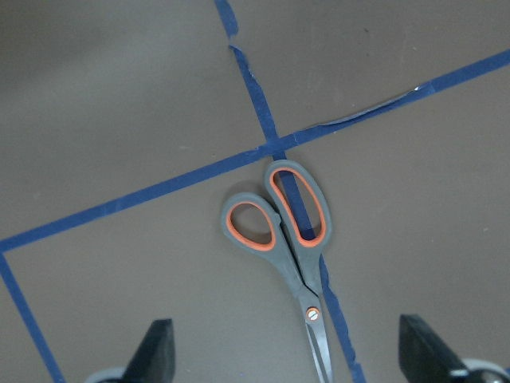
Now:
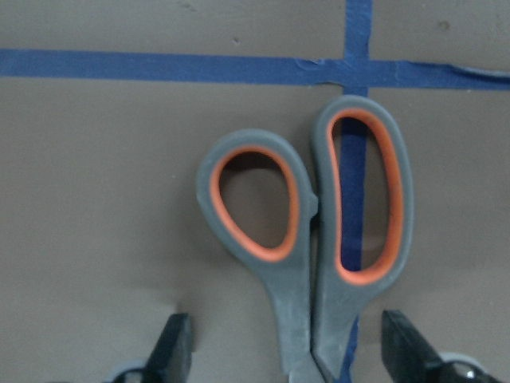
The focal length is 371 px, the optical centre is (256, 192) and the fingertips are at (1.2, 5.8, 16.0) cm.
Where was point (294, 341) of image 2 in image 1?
[294, 282]
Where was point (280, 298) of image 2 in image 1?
[278, 265]
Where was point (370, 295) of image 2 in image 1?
[320, 249]
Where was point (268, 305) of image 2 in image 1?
[274, 269]
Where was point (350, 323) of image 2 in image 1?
[316, 265]
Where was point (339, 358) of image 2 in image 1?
[318, 283]
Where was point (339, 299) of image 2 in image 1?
[306, 256]
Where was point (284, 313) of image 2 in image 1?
[283, 271]
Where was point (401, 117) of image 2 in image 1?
[305, 159]
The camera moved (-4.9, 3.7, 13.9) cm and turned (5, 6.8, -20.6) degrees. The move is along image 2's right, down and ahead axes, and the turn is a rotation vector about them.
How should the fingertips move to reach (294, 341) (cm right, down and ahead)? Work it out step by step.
Same point in image 1: (294, 282)
Lens distortion: small
With the camera's turn undone = (294, 282) rotated by (-5, -6.8, 20.6) degrees = (210, 316)
Parallax in x = 210 - 294 = -84 px
Pixels from centre = 210 - 256 = -46 px
Depth = (focal length · move right - pixels from centre · move ahead) / parallax = (371 · (-4.9) - (-46) · 13.9) / (-84) = (-1817.9 - (-639.4)) / (-84) = -1178.5 / (-84) = 14.0 cm
Right of the camera = (x - centre x) · depth / focal length = (294 - 256) · 14.0 / 371 = 1.4 cm
Down from the camera = (y - centre y) · depth / focal length = (341 - 192) · 14.0 / 371 = 5.6 cm
From the fingertips = (right, down, depth) - fingertips = (1.4, 5.6, 14.0) - (1.2, 5.8, 16.0) = (0.2, -0.2, -2.0) cm
Between the fingers? yes
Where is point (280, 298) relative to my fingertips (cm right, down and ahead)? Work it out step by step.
Same point in image 1: (278, 265)
Lens distortion: small
With the camera's turn undone = (278, 265) rotated by (-5, -6.8, 20.6) degrees = (201, 294)
Parallax in x = 201 - 280 = -79 px
Pixels from centre = 201 - 256 = -55 px
Depth = (focal length · move right - pixels from centre · move ahead) / parallax = (371 · (-4.9) - (-55) · 13.9) / (-79) = (-1817.9 - (-764.5)) / (-79) = -1053.4 / (-79) = 13.3 cm
Right of the camera = (x - centre x) · depth / focal length = (280 - 256) · 13.3 / 371 = 0.9 cm
Down from the camera = (y - centre y) · depth / focal length = (298 - 192) · 13.3 / 371 = 3.8 cm
From the fingertips = (right, down, depth) - fingertips = (0.9, 3.8, 13.3) - (1.2, 5.8, 16.0) = (-0.3, -2.0, -2.7) cm
Between the fingers? no
